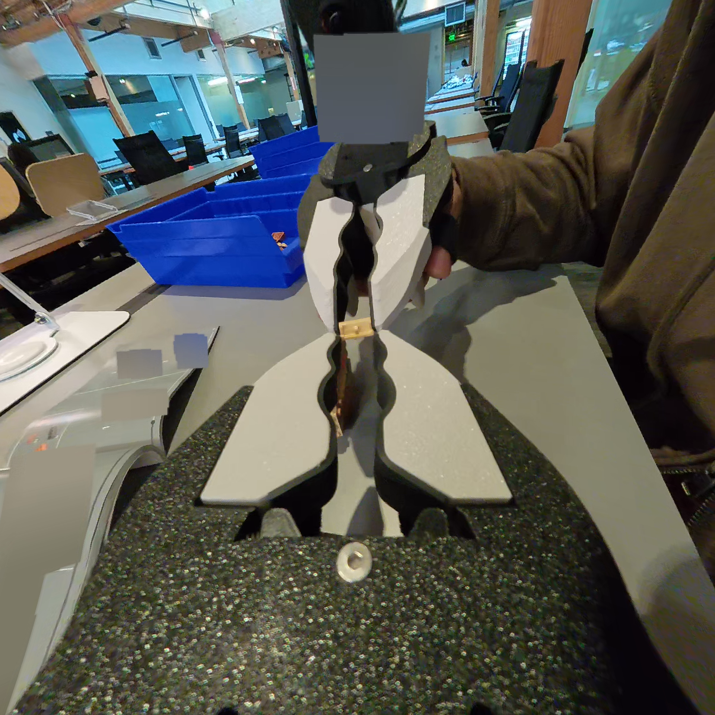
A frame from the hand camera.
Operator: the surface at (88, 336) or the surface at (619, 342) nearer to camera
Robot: the surface at (619, 342)
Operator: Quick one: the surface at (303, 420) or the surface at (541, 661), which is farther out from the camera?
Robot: the surface at (303, 420)
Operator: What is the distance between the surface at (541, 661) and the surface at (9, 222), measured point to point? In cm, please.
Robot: about 284.6 centimeters
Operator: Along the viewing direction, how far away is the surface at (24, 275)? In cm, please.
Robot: about 130.2 centimeters
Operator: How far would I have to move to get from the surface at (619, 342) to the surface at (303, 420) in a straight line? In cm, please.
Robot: about 29.4 centimeters
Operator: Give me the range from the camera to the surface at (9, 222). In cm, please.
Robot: about 177.9 centimeters
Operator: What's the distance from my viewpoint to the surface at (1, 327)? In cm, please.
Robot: about 173.6 centimeters
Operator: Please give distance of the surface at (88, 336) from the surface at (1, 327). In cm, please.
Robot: about 216.2 centimeters
